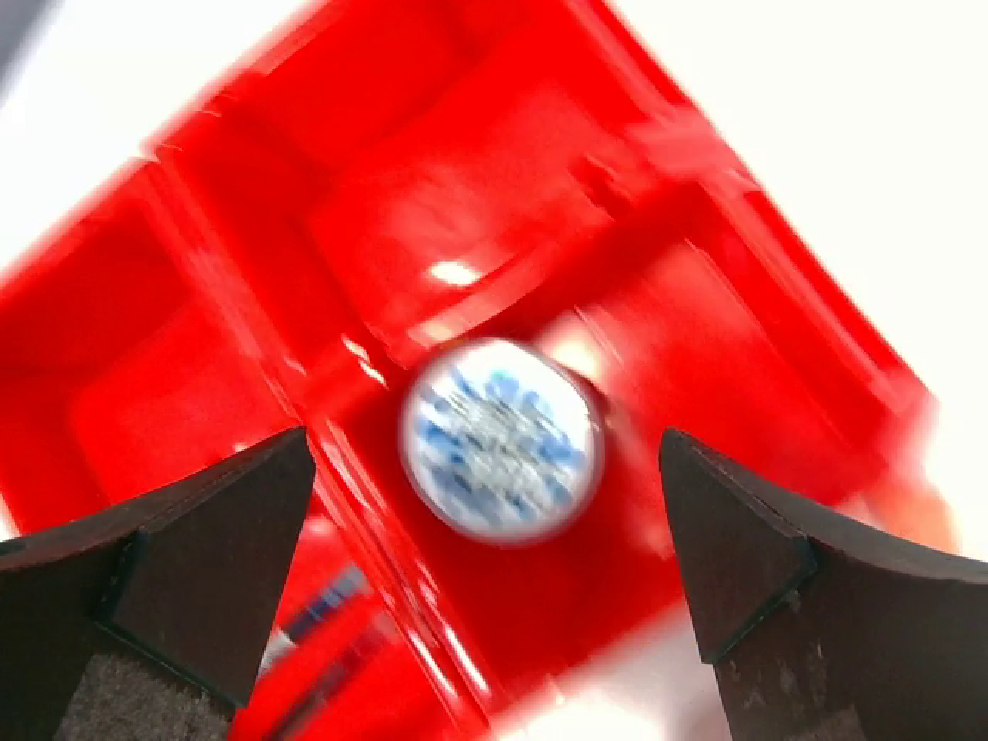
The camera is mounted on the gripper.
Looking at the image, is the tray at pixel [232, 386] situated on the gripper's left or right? left
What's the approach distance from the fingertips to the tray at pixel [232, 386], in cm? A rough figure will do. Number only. 10
